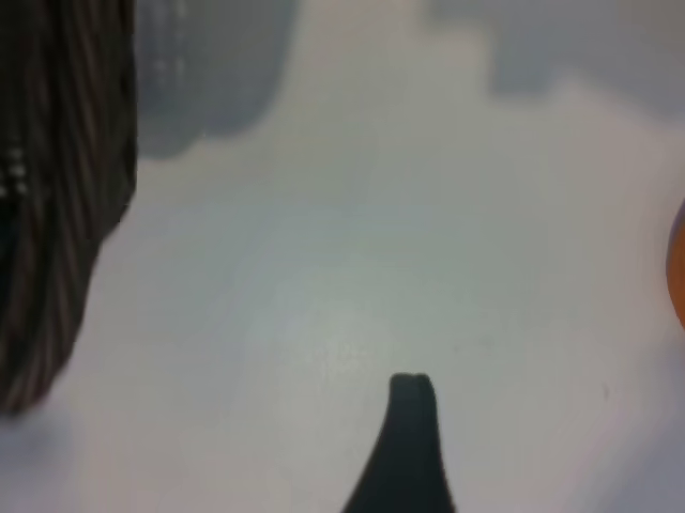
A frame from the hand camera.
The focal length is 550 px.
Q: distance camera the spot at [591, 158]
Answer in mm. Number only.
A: 274
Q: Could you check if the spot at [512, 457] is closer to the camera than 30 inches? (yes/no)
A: yes
